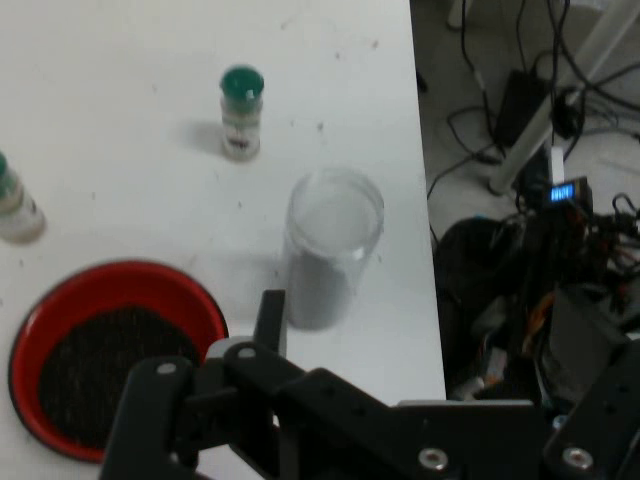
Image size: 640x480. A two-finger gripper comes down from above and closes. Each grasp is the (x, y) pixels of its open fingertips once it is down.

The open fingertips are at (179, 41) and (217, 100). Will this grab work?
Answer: No

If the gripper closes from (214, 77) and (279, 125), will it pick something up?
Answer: Yes

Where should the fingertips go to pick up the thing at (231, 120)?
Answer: [[209, 103], [275, 104]]

